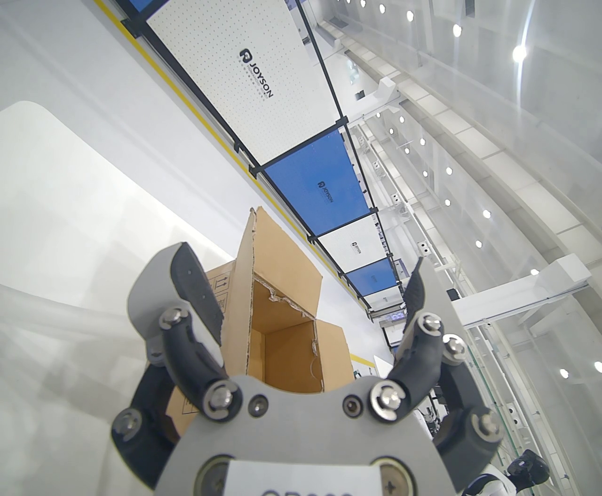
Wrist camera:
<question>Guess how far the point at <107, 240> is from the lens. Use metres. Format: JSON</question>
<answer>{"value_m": 0.339}</answer>
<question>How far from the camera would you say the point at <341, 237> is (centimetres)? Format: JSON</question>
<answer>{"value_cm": 357.3}</answer>
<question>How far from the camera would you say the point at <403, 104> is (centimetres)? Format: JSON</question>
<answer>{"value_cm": 855.2}</answer>
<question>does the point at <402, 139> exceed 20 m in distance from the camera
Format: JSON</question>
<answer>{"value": false}</answer>
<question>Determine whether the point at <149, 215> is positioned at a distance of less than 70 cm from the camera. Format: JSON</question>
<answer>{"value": true}</answer>
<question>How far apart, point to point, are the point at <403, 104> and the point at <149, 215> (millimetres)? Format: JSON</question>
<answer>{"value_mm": 10638}</answer>
